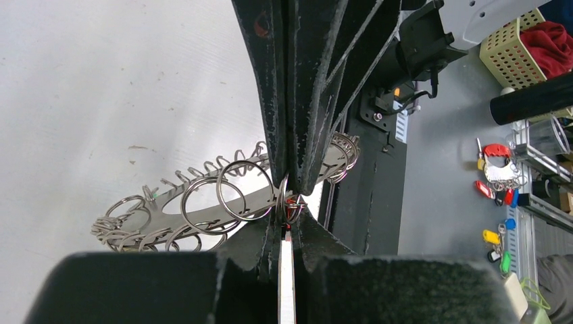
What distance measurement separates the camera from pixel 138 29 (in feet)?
1.065

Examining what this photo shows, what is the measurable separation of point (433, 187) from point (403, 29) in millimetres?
278

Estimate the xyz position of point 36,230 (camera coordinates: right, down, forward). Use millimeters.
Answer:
(-220, 57, 252)

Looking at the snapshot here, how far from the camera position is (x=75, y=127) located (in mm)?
279

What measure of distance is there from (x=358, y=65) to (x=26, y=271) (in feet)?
1.012

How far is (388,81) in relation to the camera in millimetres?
474

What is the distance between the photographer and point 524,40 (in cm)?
70.9

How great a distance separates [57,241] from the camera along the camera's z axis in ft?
0.843

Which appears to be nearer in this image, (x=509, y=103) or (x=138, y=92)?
(x=138, y=92)

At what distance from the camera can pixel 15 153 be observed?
0.833 feet

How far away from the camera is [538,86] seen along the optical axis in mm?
625

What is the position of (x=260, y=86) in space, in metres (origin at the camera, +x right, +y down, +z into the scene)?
(-0.009, -0.023, 0.088)

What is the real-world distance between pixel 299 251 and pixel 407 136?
1.610ft

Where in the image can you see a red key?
[288, 235]

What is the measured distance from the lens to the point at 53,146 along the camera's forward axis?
10.55 inches

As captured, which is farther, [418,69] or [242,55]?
[418,69]

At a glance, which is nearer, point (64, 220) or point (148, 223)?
point (148, 223)

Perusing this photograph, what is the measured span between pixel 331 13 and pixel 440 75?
62.7 centimetres
